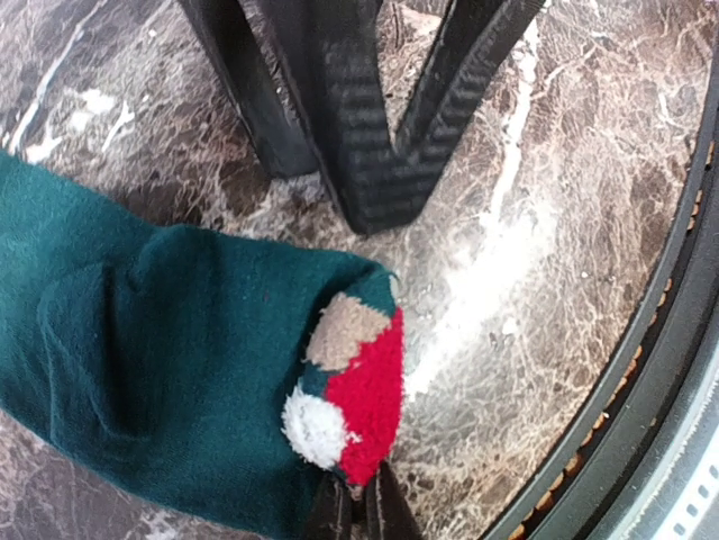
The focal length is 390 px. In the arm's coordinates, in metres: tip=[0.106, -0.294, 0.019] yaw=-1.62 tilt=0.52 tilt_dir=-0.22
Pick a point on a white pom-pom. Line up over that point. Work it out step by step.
White pom-pom: pixel (316, 430)
Going straight down, the gripper lands at: (353, 455)
Offset right in the image ≈ -0.011 m
Offset up in the image ≈ 0.015 m
Image right, in the arm's axes = (cos(yaw), sin(yaw)) = (cos(-1.62), sin(-1.62)) = (-0.049, -0.999)
Image up, in the arm's axes = (-sin(yaw), cos(yaw)) = (0.999, -0.049)
Move = offset right · image right + offset up · image up = -0.011 · (-0.049, -0.999) + 0.015 · (0.999, -0.049) = (0.016, 0.010) m
Target = tip + move = (0.106, -0.294) + (0.016, 0.010) = (0.122, -0.284) m
Distance to move = √(0.016² + 0.010²) = 0.019 m
Lined up before the move (within 0.02 m)? 0.019 < 0.02, so yes
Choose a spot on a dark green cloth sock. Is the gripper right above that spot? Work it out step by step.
Dark green cloth sock: pixel (153, 342)
Going straight down, the gripper lands at: (353, 455)
Offset right in the image ≈ -0.054 m
Offset up in the image ≈ 0.034 m
Image right, in the arm's axes = (cos(yaw), sin(yaw)) = (cos(-1.62), sin(-1.62)) = (-0.049, -0.999)
Image up, in the arm's axes = (-sin(yaw), cos(yaw)) = (0.999, -0.049)
Move = offset right · image right + offset up · image up = -0.054 · (-0.049, -0.999) + 0.034 · (0.999, -0.049) = (0.037, 0.052) m
Target = tip + move = (0.106, -0.294) + (0.037, 0.052) = (0.143, -0.242) m
Distance to move = √(0.037² + 0.052²) = 0.064 m
Lined up (within 0.02 m)? 0.064 ≥ 0.02, so no
